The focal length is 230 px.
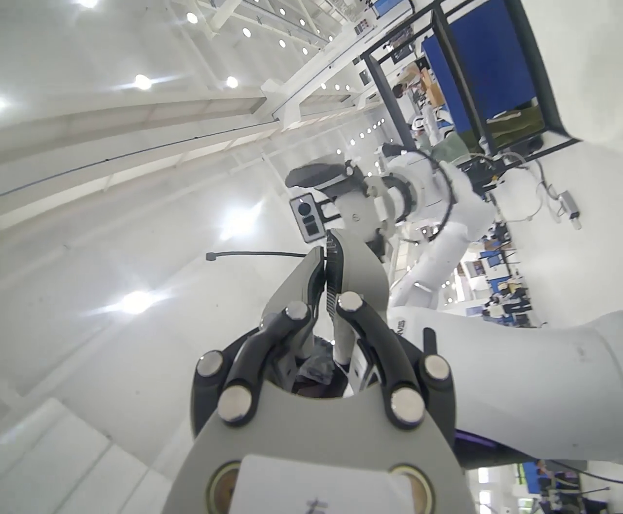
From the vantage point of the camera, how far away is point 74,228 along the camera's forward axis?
3.151 metres

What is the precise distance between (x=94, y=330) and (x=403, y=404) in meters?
4.604

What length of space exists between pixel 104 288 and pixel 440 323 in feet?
14.724

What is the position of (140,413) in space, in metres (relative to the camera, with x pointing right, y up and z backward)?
(-2.650, -2.475, -3.198)

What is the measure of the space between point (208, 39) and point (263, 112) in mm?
1708

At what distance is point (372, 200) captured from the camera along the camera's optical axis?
0.835 feet

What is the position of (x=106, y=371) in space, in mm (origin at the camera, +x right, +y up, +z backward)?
(-3027, -1776, -3058)

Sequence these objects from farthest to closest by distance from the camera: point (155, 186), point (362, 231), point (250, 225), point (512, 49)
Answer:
point (250, 225) → point (155, 186) → point (512, 49) → point (362, 231)

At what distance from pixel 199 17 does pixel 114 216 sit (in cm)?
403.7

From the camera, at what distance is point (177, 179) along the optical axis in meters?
4.101

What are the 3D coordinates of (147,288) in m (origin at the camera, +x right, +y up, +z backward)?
(-2.753, -0.665, -3.618)

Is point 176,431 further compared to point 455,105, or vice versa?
point 176,431

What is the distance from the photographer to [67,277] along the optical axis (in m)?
3.015

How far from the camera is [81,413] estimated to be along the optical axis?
108.32 inches

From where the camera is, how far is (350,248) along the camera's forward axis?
10.9 centimetres

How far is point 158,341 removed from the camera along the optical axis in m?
3.530

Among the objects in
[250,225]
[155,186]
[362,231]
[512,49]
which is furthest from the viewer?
[250,225]

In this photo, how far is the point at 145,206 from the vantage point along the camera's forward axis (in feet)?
12.302

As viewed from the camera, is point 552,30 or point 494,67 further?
point 494,67

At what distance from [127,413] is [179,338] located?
1.214m

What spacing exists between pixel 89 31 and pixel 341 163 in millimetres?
5263

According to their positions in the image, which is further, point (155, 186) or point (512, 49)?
point (155, 186)

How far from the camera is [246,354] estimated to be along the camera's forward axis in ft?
0.237
